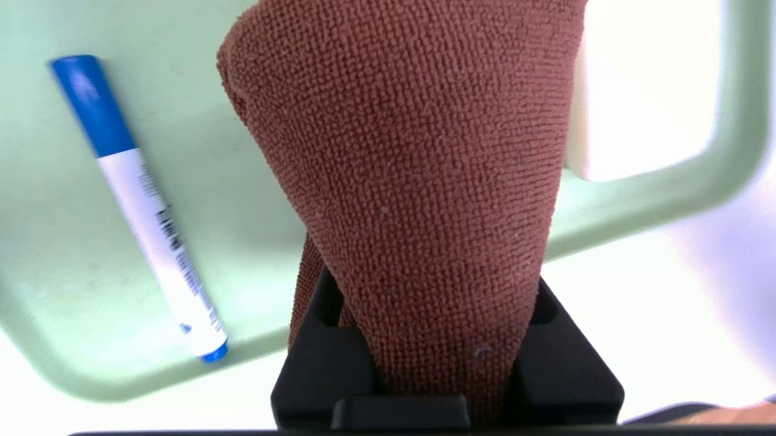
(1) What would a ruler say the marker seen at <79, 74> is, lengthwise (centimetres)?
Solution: I'd guess 14.4 cm.
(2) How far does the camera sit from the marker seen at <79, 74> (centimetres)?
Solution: 15.0 cm.
